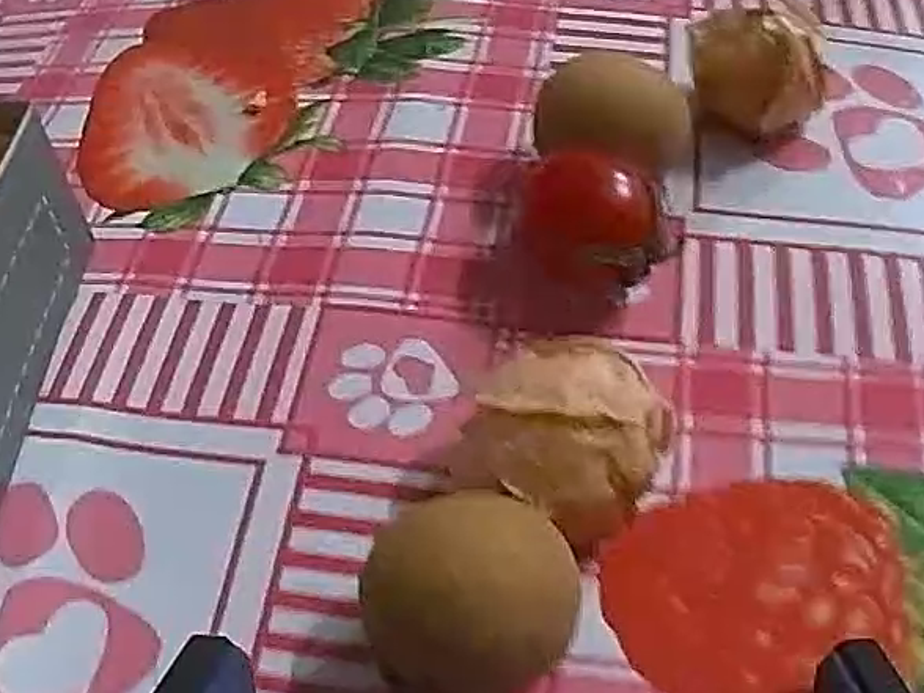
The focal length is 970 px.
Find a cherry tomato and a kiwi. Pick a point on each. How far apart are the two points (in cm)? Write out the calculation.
Cherry tomato: pixel (593, 220), depth ≈ 14.7 cm
Kiwi: pixel (618, 106), depth ≈ 16.0 cm
Offset in the image plane ≈ 2.3 cm
Depth offset = 16.0 − 14.7 = 1.3 cm
Total distance = √(offset in the image plane² + depth offset²) = √(2.3² + 1.3²) = 2.6 cm
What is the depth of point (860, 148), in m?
0.183
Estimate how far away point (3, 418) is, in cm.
14.1
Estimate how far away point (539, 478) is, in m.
0.121
